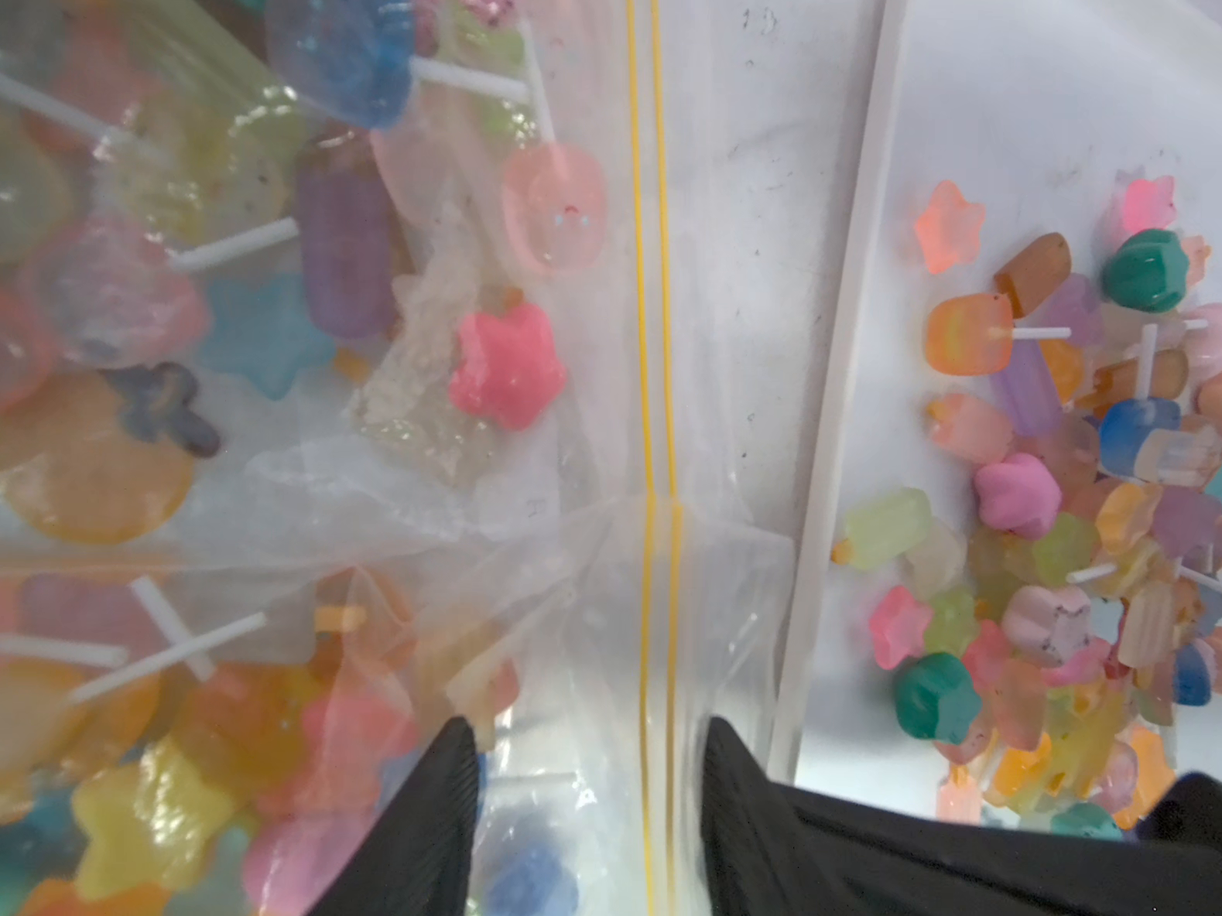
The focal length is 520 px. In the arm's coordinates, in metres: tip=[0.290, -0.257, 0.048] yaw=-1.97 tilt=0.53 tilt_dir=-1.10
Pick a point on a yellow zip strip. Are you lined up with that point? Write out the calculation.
Yellow zip strip: pixel (646, 637)
Spot straight below the gripper: (554, 677)
Gap right in the picture ≈ 0.022 m
Gap up in the picture ≈ 0.006 m
Picture right, in the arm's axes = (cos(yaw), sin(yaw)) = (cos(-1.97), sin(-1.97)) = (-0.389, -0.921)
Picture up, in the arm's axes = (-sin(yaw), cos(yaw)) = (0.921, -0.389)
Move = gap right * picture right + gap up * picture up = 0.022 * (-0.389, -0.921) + 0.006 * (0.921, -0.389) = (-0.003, -0.023) m
New position = tip + move = (0.290, -0.257) + (-0.003, -0.023) = (0.287, -0.280) m
Length of the move = sqrt((-0.003)^2 + (-0.023)^2) = 0.023 m
Lined up (within 0.02 m)? 0.023 >= 0.02, so no
